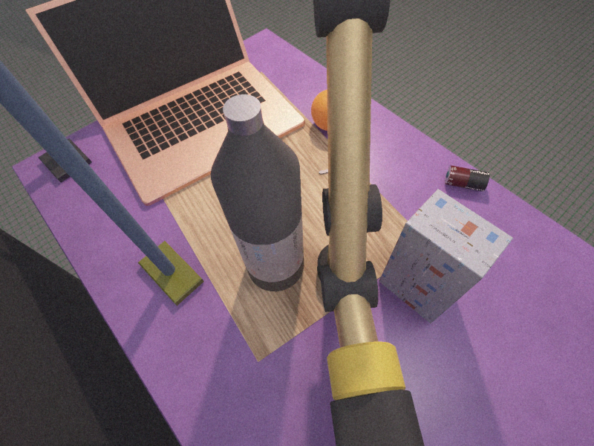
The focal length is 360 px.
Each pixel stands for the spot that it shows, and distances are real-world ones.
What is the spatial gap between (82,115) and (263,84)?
1451mm

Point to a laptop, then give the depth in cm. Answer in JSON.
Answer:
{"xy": [160, 81], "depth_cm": 71.1}

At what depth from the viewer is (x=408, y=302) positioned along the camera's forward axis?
50.6 cm

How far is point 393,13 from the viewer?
211.6 centimetres

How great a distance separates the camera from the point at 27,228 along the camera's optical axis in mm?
1451

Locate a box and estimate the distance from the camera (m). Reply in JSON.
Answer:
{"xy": [442, 255], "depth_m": 0.370}

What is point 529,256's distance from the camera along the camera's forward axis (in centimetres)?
54.4

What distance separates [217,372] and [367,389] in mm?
241

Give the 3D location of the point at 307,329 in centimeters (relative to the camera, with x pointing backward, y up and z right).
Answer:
(-50.1, -15.0, 1.5)

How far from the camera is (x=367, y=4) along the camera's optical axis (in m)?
0.284

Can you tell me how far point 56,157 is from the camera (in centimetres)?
30.0

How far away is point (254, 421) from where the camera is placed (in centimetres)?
44.6

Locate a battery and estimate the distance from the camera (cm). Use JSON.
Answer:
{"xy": [467, 178], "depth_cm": 58.5}

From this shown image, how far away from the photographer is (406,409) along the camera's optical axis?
0.308 meters

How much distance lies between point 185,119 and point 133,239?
13.71 inches

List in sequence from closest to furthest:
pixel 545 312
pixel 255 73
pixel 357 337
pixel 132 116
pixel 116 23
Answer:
pixel 357 337, pixel 545 312, pixel 116 23, pixel 132 116, pixel 255 73

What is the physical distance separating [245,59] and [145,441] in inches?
30.82

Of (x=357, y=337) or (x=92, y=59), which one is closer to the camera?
(x=357, y=337)

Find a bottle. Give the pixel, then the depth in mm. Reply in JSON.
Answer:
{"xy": [260, 195], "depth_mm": 322}

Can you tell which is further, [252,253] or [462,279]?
[252,253]

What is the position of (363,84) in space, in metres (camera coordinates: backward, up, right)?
(-0.312, 0.121, 0.058)
